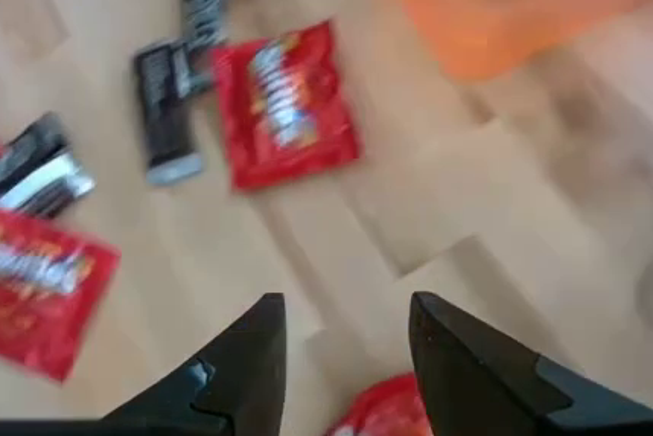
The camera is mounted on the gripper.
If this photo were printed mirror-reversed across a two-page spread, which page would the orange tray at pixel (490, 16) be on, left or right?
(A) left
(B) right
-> (A) left
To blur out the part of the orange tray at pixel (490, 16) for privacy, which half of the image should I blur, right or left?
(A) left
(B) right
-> (B) right
